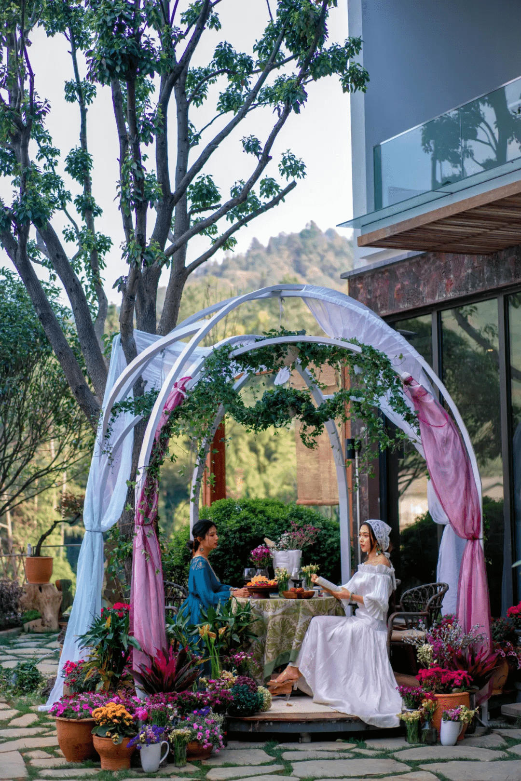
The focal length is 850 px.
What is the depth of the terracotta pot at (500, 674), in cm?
727.0
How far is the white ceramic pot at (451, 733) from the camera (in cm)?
611.3
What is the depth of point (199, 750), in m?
5.793
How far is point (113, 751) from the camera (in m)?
5.609
